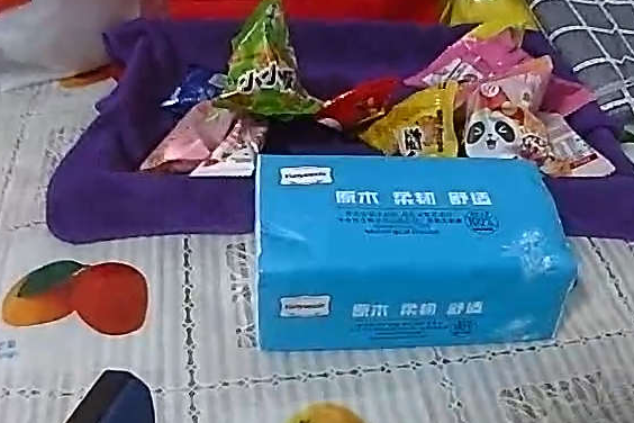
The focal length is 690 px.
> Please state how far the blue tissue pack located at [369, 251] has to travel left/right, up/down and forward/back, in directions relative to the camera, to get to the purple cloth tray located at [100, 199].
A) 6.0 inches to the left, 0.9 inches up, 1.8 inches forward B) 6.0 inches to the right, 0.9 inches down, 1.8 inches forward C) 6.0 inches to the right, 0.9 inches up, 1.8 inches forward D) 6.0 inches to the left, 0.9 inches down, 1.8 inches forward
A
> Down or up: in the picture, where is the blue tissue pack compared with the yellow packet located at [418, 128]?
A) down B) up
A
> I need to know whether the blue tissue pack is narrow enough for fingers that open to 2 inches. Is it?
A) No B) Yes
A
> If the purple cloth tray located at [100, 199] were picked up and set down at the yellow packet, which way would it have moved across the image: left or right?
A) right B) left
A
